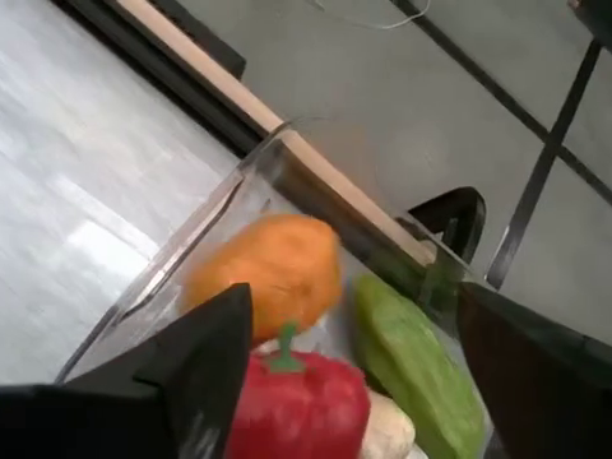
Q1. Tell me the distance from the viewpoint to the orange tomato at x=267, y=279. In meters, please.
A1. 0.20 m from the camera.

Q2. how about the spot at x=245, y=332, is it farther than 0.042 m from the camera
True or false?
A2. True.

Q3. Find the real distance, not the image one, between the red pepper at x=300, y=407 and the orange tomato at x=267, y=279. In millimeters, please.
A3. Around 61 mm, point to point.

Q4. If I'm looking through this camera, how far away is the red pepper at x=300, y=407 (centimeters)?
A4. It's roughly 17 cm from the lens.

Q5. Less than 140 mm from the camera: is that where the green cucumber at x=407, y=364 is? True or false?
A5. False.

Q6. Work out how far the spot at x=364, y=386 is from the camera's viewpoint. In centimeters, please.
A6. About 18 cm from the camera.

